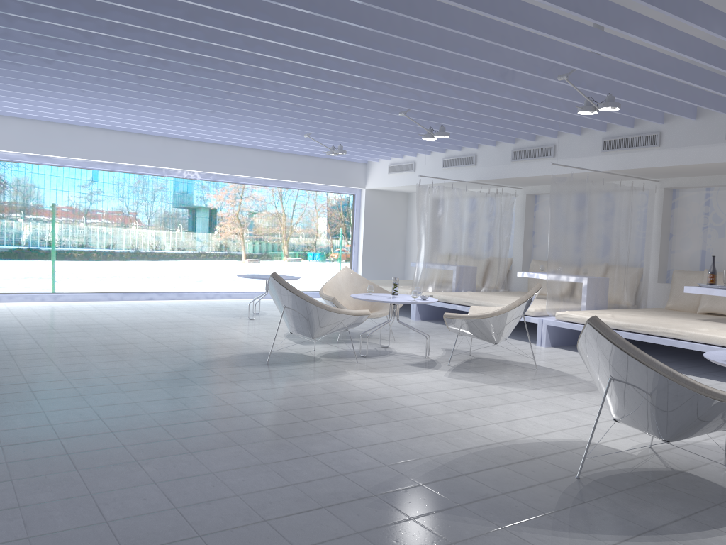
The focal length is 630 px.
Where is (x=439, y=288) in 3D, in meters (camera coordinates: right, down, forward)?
(1.07, 0.22, 8.86)

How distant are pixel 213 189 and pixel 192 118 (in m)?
3.96

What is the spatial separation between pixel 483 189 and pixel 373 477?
26.7 feet

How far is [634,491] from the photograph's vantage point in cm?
279

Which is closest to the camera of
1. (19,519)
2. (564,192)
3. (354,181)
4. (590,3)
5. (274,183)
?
(19,519)

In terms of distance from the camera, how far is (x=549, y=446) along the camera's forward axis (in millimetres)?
3378

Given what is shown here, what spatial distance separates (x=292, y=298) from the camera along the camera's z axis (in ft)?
16.9

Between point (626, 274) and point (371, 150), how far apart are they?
13.7 feet

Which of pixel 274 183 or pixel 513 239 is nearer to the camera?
pixel 513 239

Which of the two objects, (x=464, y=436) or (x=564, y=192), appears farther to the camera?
(x=564, y=192)

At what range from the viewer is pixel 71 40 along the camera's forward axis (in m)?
4.75

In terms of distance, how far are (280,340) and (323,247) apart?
22.2 feet

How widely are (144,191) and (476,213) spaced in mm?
5761

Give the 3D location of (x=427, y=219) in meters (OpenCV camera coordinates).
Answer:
(0.89, -0.72, 8.61)

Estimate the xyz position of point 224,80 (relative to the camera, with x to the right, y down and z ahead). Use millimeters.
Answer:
(-1277, -1767, 5791)

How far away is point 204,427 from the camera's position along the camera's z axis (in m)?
3.41

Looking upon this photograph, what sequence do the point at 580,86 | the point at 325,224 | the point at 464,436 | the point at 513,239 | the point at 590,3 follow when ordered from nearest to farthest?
the point at 464,436
the point at 590,3
the point at 580,86
the point at 513,239
the point at 325,224

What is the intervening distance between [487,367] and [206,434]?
9.49ft

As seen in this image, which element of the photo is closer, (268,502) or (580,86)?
(268,502)

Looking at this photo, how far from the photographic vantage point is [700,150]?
6.43 metres

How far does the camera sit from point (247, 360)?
531 centimetres

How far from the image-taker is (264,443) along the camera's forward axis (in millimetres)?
3192

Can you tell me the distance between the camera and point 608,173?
7269mm
